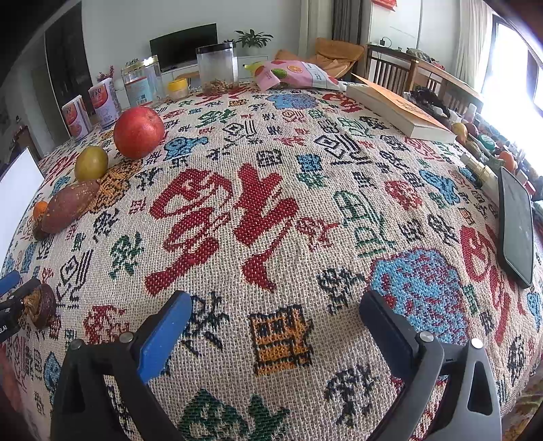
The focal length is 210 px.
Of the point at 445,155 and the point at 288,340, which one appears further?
the point at 445,155

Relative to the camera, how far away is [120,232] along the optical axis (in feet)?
0.466

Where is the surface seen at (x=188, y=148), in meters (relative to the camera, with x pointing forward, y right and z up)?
(0.215, -0.100, 0.099)

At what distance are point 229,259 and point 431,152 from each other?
30.7cm

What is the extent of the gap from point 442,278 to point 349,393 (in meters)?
0.104

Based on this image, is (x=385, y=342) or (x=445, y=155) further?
(x=445, y=155)

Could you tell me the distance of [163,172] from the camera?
0.180m

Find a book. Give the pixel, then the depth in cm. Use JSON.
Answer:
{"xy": [400, 112], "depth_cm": 24.3}

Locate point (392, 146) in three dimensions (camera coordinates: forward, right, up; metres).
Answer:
(0.221, 0.151, 0.112)

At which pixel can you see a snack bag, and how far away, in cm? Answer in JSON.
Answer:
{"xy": [295, 76], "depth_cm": 32.8}

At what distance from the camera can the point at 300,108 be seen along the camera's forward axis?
0.283 metres

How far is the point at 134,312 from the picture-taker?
0.341ft

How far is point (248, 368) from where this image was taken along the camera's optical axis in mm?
90

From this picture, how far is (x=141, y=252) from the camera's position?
131 millimetres

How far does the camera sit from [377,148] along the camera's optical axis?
0.213m

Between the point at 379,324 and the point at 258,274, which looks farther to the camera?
the point at 258,274

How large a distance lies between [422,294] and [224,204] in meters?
0.158

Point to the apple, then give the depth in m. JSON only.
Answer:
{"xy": [138, 132], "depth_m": 0.175}

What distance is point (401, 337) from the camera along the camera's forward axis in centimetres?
6.4

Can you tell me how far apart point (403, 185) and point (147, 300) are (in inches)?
9.21

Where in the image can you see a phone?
(517, 223)
